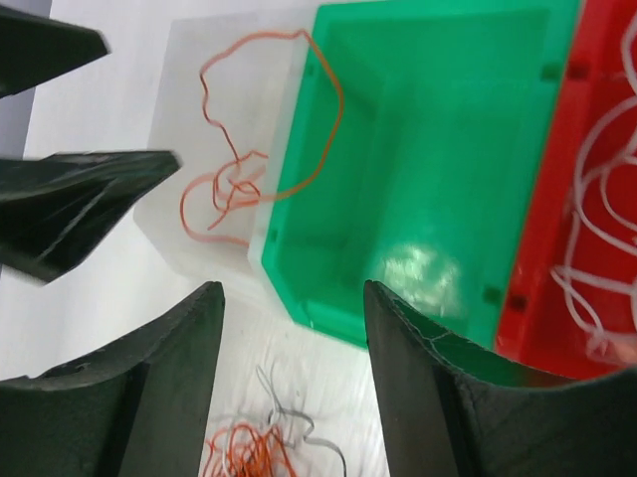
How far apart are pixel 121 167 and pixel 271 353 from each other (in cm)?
18.8

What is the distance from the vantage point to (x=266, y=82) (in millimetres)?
341

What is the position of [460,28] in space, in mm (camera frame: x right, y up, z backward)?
(64, 95, -198)

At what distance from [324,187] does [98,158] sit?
0.396 ft

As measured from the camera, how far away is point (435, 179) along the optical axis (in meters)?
0.266

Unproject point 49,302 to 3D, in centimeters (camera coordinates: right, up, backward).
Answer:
(-32.3, -7.7, -49.6)

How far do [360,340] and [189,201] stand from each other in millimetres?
215

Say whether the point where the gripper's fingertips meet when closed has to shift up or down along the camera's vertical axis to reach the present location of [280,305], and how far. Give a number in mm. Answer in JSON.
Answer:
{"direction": "down", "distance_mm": 24}

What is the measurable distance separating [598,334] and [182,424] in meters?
0.203

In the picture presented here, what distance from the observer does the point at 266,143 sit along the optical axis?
337 millimetres

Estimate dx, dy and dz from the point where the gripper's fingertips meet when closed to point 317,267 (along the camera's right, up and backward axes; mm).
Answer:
(9, -1, -113)

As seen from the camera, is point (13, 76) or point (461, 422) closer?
point (461, 422)

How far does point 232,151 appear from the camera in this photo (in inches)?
14.01

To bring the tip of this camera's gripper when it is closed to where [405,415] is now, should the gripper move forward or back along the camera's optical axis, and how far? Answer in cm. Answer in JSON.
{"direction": "back", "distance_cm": 5.4}

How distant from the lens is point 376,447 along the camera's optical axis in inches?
10.73

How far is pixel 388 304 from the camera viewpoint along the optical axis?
0.116 m

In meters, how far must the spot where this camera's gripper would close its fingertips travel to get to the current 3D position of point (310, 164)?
0.102

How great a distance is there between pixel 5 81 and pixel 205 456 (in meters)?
0.304

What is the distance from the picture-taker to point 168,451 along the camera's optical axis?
86mm

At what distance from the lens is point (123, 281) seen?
0.423 meters

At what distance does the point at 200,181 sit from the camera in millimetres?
374

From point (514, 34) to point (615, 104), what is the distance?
2.18 inches

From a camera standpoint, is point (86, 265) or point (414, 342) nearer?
point (414, 342)

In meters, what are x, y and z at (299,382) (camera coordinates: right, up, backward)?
(-0.014, -0.104, -0.310)

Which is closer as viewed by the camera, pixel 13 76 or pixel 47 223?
pixel 47 223

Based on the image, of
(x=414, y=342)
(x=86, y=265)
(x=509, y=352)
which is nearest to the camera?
(x=414, y=342)

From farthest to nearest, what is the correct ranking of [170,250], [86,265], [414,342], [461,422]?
1. [86,265]
2. [170,250]
3. [414,342]
4. [461,422]
